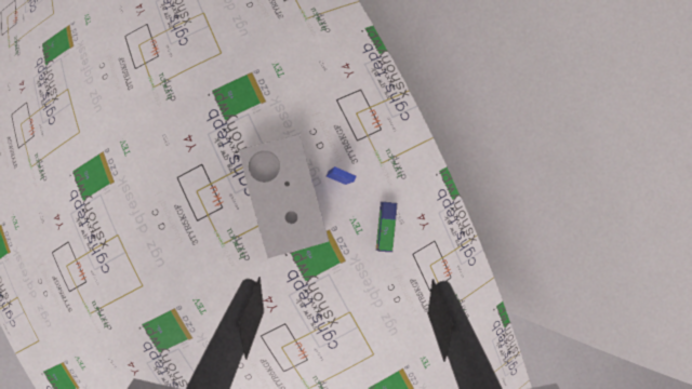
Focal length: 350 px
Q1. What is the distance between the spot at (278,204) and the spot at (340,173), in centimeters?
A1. 7 cm

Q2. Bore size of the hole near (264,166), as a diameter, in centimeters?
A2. 3 cm

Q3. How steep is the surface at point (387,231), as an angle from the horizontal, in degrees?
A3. 1 degree

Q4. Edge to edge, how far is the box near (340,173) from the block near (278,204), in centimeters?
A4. 2 cm

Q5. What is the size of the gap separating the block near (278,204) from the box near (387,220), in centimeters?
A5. 7 cm

